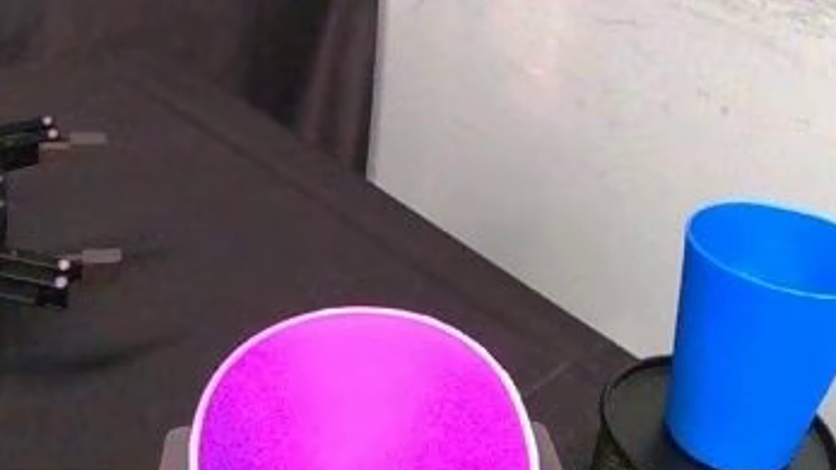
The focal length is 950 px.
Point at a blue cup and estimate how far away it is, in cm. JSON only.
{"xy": [789, 333], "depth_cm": 29.4}
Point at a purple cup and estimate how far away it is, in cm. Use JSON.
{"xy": [362, 449], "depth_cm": 17.0}
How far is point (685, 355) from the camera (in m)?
0.325
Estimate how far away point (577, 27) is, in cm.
86.1
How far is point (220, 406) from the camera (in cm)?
15.4
